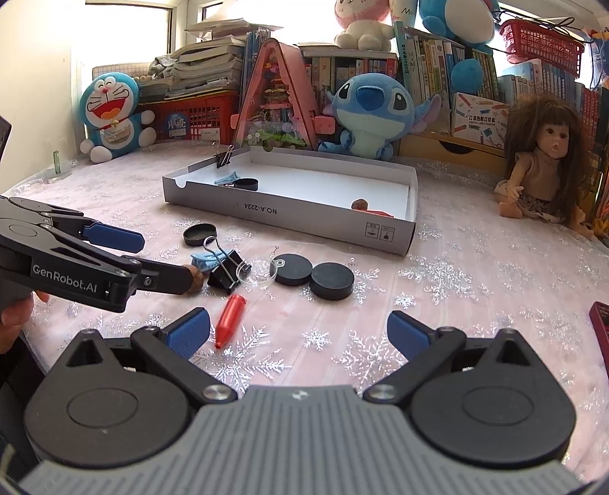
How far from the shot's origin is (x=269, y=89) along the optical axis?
1.592 feet

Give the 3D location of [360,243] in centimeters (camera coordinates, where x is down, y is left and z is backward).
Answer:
(0.0, -5.5, -26.1)

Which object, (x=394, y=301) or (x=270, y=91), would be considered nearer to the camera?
(x=394, y=301)

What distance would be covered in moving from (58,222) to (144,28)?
3.015 feet

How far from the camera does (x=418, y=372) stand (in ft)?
0.208

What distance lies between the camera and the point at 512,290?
0.671ft

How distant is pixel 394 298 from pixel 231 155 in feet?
1.165

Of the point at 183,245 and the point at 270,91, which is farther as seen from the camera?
the point at 270,91

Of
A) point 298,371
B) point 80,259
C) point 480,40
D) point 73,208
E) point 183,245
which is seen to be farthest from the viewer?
point 480,40

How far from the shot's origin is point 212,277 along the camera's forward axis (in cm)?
19.8

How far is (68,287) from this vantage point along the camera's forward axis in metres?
0.094

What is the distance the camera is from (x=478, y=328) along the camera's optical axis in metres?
0.171

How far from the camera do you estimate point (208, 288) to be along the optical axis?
0.203 meters

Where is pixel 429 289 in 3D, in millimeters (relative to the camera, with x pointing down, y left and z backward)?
(38, -103, -209)

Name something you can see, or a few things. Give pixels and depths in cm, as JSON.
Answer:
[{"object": "binder clip", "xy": [225, 156], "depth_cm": 42.6}]

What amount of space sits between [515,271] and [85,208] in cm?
55.1

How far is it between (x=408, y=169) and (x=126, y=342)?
0.435 meters

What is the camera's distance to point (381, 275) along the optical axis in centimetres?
22.6
